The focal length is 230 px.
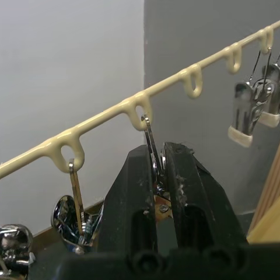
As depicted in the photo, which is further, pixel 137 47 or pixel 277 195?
pixel 137 47

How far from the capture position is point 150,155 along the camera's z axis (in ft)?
0.298

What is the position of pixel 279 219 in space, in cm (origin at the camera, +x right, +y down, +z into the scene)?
(22.1, 12.6, 35.4)

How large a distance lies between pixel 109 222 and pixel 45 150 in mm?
45

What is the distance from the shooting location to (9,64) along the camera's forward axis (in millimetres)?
653

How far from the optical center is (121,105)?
0.359ft

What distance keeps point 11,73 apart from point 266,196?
74.6cm

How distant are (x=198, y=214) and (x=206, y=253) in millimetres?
14

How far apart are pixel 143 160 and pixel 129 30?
86.2cm

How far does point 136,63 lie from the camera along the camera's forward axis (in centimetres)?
92.0

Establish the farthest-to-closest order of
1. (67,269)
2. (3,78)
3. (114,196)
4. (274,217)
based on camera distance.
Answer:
(3,78)
(274,217)
(114,196)
(67,269)

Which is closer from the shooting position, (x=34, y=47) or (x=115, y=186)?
(x=115, y=186)

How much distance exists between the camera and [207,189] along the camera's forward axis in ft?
0.231

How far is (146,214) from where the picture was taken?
0.064 m

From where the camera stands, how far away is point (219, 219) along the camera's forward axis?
62 mm

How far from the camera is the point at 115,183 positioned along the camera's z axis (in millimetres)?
76

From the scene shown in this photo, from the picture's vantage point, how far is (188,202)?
0.213 ft

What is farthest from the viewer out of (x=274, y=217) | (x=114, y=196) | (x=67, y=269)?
(x=274, y=217)

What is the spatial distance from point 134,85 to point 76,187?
0.902m

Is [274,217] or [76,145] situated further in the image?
[274,217]

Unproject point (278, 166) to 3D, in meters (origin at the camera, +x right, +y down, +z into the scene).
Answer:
(0.280, 0.053, 0.450)

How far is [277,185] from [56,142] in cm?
48.6

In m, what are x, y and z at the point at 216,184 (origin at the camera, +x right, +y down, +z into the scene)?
(0.025, 0.014, 0.073)
